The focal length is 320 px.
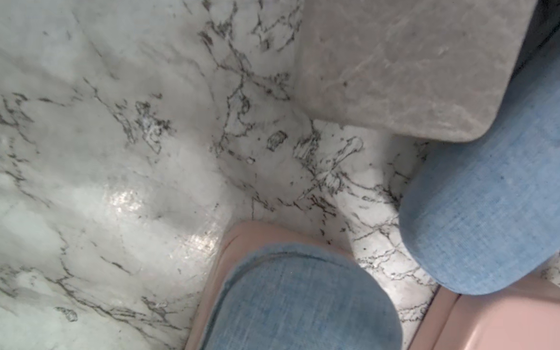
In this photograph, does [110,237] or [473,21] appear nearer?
[473,21]

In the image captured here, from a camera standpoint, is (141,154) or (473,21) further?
(141,154)

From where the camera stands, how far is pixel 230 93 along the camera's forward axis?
12.7cm

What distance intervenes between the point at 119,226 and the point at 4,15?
2.98 inches

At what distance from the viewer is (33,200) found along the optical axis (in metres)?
0.128

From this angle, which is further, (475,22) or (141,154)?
(141,154)

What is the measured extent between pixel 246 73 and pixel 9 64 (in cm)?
8.2

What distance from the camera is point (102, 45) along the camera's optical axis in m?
0.119

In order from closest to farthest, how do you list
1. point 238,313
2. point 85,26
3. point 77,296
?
1. point 238,313
2. point 85,26
3. point 77,296

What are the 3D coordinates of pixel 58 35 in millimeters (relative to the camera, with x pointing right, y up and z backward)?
(-75, 44, -117)

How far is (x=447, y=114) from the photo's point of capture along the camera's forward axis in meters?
0.104

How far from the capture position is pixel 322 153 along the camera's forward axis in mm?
137

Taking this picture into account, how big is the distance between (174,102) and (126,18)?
0.094 ft

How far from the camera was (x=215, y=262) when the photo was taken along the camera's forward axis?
0.456ft

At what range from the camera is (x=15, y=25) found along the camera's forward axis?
115 millimetres

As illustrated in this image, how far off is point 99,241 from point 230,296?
7.8 cm

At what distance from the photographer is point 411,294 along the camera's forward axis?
16.1 centimetres

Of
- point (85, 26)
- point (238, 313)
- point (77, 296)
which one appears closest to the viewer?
point (238, 313)

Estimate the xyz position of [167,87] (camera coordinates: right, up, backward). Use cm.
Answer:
(-4.2, 2.9, -12.4)

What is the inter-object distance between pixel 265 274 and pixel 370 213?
2.94 inches

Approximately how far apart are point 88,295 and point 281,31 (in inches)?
5.25

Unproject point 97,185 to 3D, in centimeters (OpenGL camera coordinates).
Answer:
(-7.3, -0.5, -13.0)

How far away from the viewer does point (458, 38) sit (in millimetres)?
98
